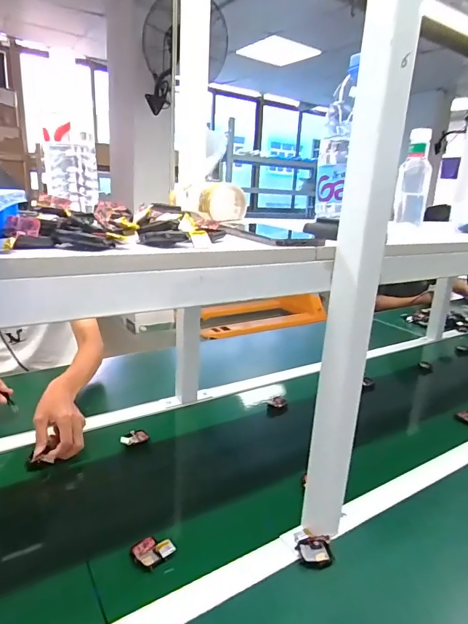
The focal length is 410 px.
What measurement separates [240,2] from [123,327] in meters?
2.055

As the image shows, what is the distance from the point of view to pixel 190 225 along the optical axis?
1.432 ft

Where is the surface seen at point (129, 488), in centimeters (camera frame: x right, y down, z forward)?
(-19.8, 33.5, 77.6)

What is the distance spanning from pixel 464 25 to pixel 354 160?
1.139 meters

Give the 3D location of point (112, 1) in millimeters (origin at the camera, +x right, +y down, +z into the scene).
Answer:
(-668, -1706, 2242)

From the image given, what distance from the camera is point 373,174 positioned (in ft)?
1.415

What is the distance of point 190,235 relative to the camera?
1.331 ft

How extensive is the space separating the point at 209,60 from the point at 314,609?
2698 millimetres

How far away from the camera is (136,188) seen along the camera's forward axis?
2.593 meters

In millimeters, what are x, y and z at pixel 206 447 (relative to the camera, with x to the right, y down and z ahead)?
(-68, 332, 999)

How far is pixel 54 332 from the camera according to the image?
110.7cm

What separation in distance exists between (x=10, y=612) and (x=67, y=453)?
249 millimetres

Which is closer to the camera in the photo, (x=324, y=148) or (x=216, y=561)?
(x=324, y=148)

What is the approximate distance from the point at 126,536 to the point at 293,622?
0.417 m

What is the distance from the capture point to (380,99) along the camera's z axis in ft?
1.360

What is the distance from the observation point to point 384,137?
42.4 cm

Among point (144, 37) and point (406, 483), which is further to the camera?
point (144, 37)

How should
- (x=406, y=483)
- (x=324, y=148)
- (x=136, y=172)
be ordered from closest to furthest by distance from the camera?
1. (x=324, y=148)
2. (x=406, y=483)
3. (x=136, y=172)

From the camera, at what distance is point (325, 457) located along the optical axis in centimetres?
54.2

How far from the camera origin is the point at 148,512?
32.65 inches

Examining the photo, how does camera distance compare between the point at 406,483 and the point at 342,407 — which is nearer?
the point at 342,407

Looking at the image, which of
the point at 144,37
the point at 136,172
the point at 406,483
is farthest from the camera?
the point at 136,172

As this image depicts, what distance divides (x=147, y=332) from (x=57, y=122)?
231.5 centimetres
